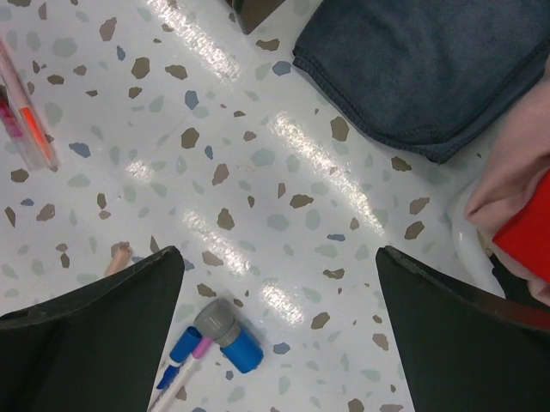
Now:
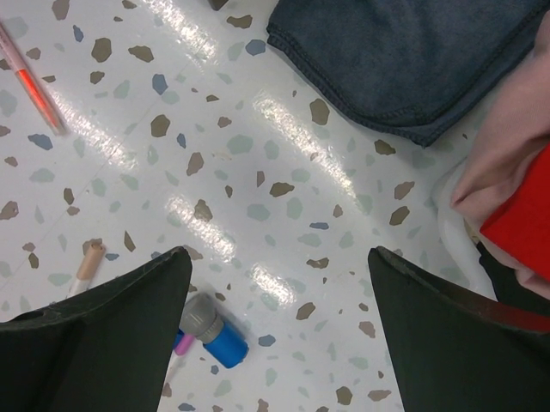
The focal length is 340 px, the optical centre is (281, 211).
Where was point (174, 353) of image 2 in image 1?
[192, 356]
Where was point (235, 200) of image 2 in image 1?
[256, 210]
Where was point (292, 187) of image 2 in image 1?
[311, 199]
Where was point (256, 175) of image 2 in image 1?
[277, 187]
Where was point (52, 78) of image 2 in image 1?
[95, 92]
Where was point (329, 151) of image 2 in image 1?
[348, 166]
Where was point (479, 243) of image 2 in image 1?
[492, 255]
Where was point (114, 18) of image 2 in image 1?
[154, 40]
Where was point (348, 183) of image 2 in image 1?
[365, 197]
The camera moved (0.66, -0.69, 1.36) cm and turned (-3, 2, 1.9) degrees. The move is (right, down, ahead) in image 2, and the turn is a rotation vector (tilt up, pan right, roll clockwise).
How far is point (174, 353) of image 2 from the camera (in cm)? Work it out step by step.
Match in image 1: (192, 356)
Lens distortion: small
Without the rotation = (192, 356) rotated by (3, -2, -1.9) degrees = (186, 340)
Disparity in y = 340 − 353 = -13 px
Pixels from centre = 340 − 211 = 129 px
Depth = (focal length × move down − pixels from centre × move ahead) ÷ disparity = (340 × (-0.69) − 129 × 1.36) ÷ (-13) = (-234.6 − 175.44) ÷ (-13) = -410.04 ÷ (-13) = 31.5 cm
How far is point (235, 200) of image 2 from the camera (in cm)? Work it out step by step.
Match in image 1: (256, 210)
Lens distortion: small
Without the rotation = (256, 210) rotated by (3, -2, -1.9) degrees = (244, 193)
Disparity in x = 244 − 235 = 9 px, too small to triangulate
Depth by eye ≈ 28.7 cm
